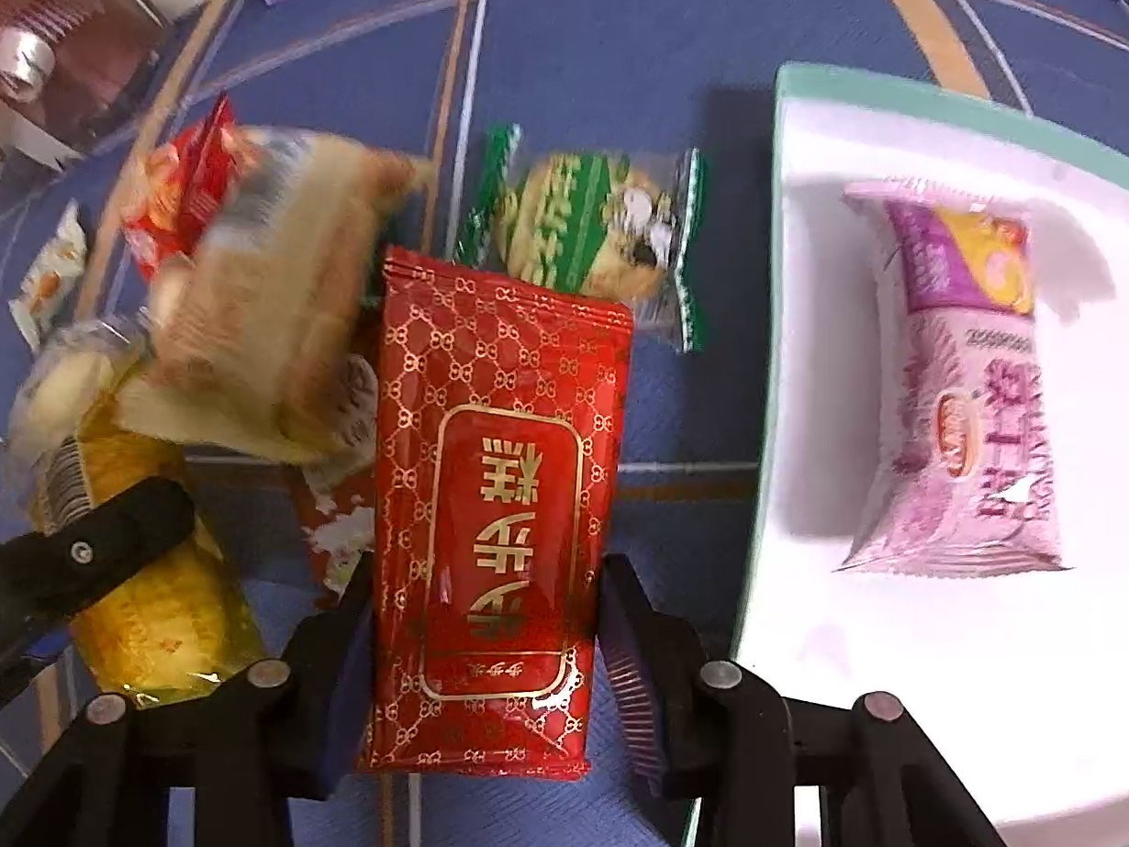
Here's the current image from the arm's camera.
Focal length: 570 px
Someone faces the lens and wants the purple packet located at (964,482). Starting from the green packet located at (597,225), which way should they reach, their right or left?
Left.
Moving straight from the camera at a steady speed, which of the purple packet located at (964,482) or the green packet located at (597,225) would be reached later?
The green packet.
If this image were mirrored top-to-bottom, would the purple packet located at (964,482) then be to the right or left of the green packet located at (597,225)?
Right.
